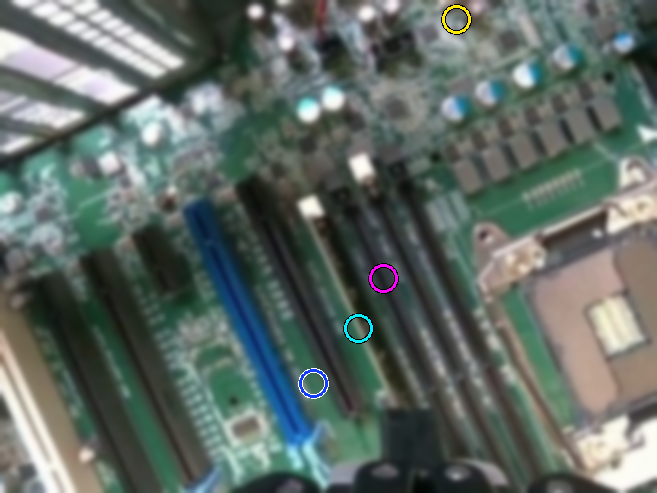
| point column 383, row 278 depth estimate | 20.4 cm |
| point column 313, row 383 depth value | 21.2 cm |
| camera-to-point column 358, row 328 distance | 19.8 cm |
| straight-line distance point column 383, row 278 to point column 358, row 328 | 2.0 cm |
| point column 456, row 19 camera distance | 19.7 cm |
